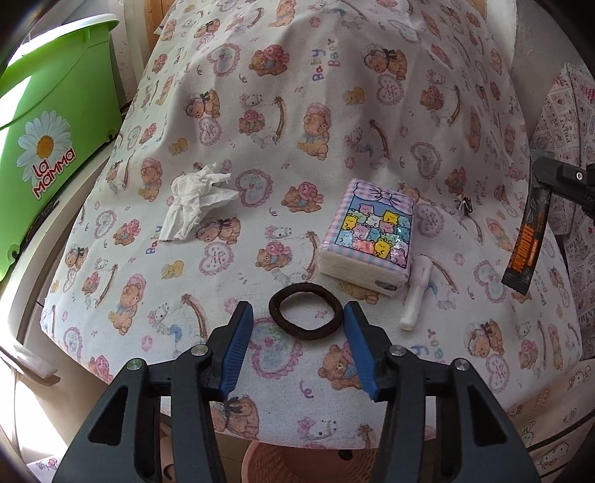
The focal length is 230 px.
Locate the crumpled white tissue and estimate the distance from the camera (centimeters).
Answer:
(195,204), 16.4 centimeters

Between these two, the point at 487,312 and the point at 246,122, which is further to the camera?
the point at 246,122

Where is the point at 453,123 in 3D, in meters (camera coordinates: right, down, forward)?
(0.146, -0.116, 0.151)

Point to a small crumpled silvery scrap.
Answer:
(463, 204)

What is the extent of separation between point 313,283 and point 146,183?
191 mm

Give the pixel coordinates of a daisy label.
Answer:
(44,146)

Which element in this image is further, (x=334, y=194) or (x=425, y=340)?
(x=334, y=194)

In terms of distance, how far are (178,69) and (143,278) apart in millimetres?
237

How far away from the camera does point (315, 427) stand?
8.8 centimetres

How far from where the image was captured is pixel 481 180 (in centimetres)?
18.5

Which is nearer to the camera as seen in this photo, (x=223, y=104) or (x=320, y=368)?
(x=320, y=368)

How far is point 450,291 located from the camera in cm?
13.2

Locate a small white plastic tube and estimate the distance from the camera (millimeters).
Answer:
(417, 294), 125 millimeters

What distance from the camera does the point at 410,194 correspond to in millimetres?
168

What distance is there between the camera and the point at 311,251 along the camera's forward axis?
0.157 meters

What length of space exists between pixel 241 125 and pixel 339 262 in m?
0.149

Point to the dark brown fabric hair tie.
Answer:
(305, 310)

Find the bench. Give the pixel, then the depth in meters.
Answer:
[335,112], 0.159 meters

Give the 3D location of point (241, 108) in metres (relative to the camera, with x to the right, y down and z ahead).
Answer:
(-0.048, -0.122, 0.169)

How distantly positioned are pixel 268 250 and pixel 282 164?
0.082m

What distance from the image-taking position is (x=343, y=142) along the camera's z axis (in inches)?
6.68

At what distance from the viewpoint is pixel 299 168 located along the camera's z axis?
189mm

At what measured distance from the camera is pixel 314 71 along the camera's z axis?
0.145 m
